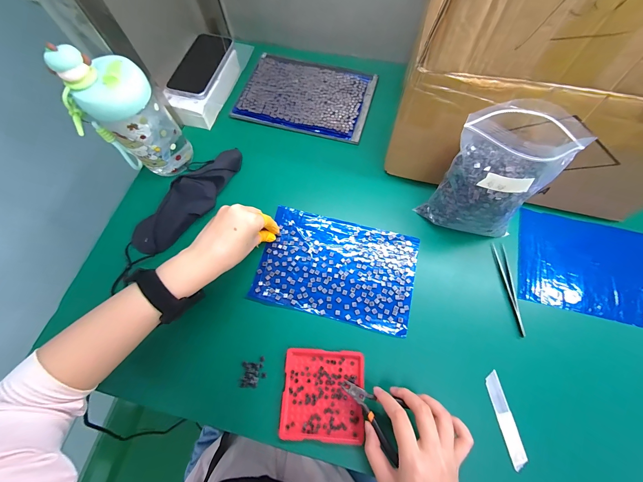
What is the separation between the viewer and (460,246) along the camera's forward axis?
437 mm

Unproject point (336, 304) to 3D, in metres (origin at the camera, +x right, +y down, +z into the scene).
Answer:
(0.022, 0.091, 0.388)

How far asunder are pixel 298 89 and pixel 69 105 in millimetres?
360

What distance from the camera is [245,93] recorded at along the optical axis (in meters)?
0.535

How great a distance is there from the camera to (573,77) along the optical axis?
0.903ft

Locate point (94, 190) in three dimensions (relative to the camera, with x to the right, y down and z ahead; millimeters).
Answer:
(-627, -139, 753)

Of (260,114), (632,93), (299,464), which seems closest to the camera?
(632,93)

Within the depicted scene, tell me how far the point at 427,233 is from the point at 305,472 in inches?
16.48

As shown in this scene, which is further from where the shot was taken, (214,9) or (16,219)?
(16,219)

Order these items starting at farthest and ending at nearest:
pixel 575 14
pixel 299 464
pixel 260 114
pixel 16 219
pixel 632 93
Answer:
pixel 16 219 > pixel 260 114 > pixel 299 464 > pixel 632 93 > pixel 575 14

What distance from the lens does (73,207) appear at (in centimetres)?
72.3

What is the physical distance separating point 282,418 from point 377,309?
0.597 feet

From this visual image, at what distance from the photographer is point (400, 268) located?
406 millimetres

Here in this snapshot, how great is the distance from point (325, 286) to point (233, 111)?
15.11 inches

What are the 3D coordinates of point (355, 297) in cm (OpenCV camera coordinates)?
(5.0, 8.1, 39.1)

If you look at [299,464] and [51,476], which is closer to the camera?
[51,476]

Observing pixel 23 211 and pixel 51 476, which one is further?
pixel 23 211

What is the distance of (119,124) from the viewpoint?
0.370m

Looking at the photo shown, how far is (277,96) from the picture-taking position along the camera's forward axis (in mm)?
533

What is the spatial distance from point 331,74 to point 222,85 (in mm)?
214

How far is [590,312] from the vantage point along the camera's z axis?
1.251 ft

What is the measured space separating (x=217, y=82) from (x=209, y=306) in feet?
1.352

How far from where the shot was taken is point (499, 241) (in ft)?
1.366
